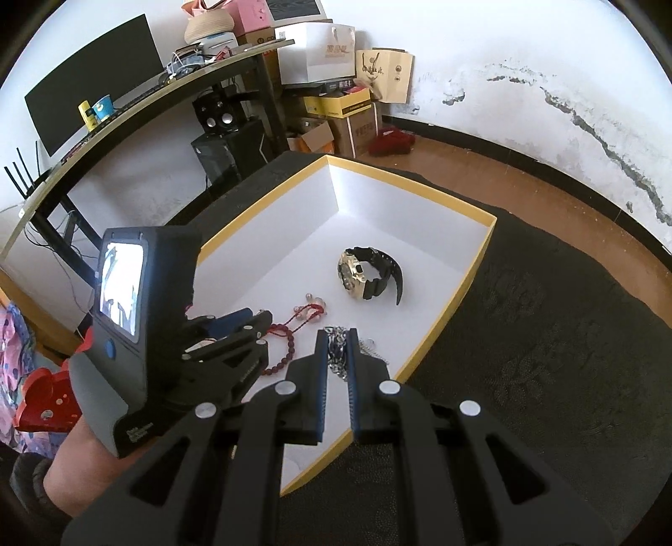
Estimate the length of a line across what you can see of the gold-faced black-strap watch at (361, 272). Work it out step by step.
Actual size ≈ 7.9 cm
Opposite edges: (337, 268), (402, 279)
Size in the image = sqrt((402 - 337)^2 + (279 - 268)^2) = 66 px
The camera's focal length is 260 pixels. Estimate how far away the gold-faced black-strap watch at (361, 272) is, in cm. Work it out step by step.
Depth = focal length * actual size / size in the image = 260 * 7.9 / 66 = 31.1 cm
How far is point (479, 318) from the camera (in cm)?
27.4
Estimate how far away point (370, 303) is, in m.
0.308
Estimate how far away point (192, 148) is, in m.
1.061
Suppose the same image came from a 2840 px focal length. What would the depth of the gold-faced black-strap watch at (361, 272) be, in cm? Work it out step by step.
Depth = focal length * actual size / size in the image = 2840 * 7.9 / 66 = 339.9 cm
